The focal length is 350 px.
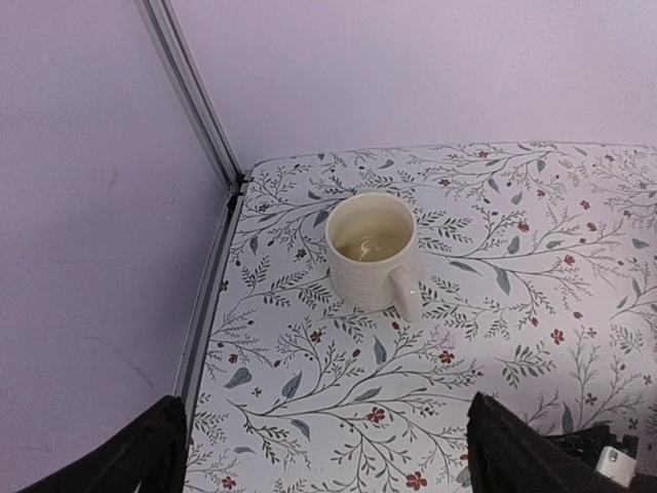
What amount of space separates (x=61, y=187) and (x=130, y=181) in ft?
0.336

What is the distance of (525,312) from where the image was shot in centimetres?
33.2

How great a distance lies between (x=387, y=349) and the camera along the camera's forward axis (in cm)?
34.2

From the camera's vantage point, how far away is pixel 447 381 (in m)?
0.309

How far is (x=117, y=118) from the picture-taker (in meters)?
0.322

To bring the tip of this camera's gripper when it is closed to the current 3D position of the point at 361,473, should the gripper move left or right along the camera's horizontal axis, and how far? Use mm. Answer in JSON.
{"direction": "right", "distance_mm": 33}

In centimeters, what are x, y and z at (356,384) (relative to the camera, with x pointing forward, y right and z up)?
(32.6, 3.1, -14.1)

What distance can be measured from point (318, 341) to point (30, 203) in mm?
309

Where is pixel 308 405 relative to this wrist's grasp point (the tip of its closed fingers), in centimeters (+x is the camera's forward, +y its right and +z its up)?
(22.8, -1.7, -11.0)

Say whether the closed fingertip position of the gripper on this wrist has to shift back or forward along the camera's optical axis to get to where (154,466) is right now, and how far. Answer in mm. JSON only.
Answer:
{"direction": "back", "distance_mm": 20}

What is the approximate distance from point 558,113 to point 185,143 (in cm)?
57.0

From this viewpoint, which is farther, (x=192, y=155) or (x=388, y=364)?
(x=192, y=155)

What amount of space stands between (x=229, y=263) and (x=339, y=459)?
27.7 cm

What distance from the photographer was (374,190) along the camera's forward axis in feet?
1.576

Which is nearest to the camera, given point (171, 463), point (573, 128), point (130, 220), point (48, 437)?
point (171, 463)

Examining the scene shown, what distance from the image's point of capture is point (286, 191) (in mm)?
510

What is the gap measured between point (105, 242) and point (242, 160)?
1.005ft

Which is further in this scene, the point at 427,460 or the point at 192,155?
the point at 192,155

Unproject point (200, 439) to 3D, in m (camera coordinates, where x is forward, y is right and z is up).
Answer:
(0.312, -0.130, -0.206)

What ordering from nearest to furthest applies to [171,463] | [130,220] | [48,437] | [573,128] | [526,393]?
[171,463]
[48,437]
[526,393]
[130,220]
[573,128]

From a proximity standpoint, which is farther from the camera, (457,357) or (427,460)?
(457,357)

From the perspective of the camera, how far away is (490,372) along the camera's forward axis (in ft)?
1.001

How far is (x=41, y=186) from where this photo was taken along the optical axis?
0.228m

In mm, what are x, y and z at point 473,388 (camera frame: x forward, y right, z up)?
(299, 144, -142)

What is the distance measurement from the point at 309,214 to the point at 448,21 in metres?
0.318

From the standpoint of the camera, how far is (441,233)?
0.416m

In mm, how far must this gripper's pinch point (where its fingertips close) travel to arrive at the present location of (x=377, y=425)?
242
